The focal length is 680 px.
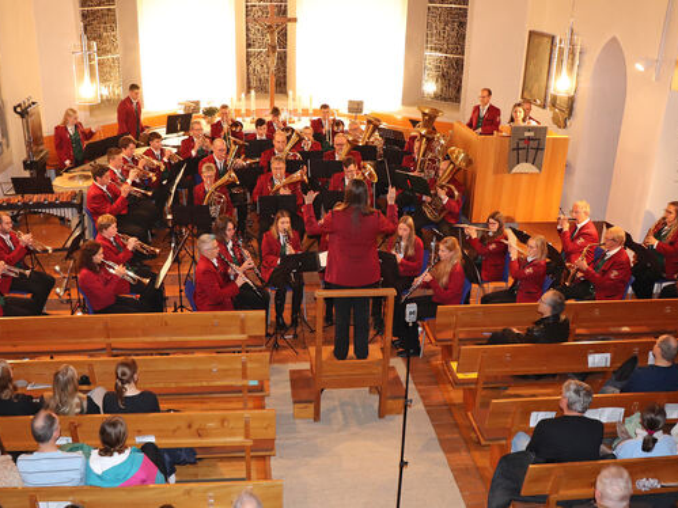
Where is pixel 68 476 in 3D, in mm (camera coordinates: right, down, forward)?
(-1600, 1316, 3947)

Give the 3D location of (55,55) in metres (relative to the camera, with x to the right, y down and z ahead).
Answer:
(-4.86, -3.41, 11.40)

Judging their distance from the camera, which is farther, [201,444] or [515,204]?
[515,204]

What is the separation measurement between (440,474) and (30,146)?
25.9 ft

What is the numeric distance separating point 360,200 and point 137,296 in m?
2.97

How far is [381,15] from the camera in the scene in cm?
1488

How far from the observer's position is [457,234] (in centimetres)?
856

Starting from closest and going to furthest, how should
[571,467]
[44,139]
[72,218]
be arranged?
[571,467]
[72,218]
[44,139]

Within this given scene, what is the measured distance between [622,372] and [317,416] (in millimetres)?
2528

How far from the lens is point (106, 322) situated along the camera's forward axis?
5723 millimetres

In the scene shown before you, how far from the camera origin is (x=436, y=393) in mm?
6491

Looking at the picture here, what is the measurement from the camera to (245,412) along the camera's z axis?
15.4 feet

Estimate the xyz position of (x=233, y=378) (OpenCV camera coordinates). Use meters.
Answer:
(-0.85, 1.00, 5.43)

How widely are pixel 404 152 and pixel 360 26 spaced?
602 centimetres

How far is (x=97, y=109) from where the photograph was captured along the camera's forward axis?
1290 centimetres

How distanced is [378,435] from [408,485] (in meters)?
0.65

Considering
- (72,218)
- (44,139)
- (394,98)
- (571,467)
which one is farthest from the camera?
(394,98)

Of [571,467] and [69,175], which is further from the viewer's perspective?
[69,175]

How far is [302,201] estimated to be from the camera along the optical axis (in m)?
8.66

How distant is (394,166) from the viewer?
9570mm

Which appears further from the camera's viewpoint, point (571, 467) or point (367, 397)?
point (367, 397)

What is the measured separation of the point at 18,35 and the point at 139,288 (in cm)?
592

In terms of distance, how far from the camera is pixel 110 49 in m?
13.1
